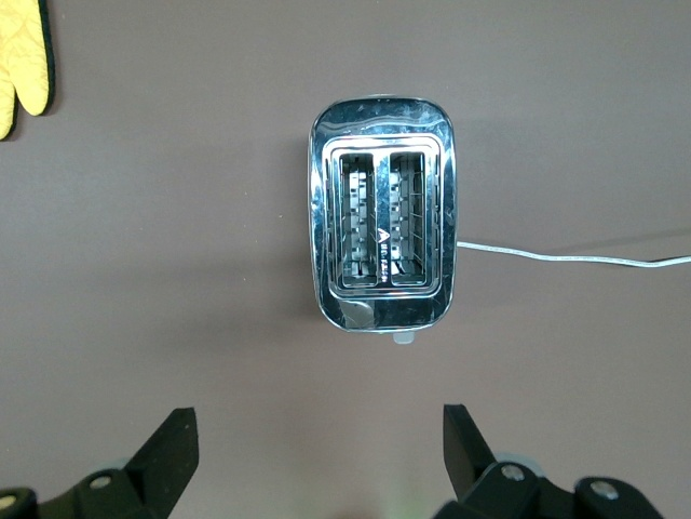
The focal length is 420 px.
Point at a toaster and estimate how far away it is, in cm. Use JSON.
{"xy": [380, 222], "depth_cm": 44.2}
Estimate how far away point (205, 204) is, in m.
0.613
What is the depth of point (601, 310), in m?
0.631
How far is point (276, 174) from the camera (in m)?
0.604
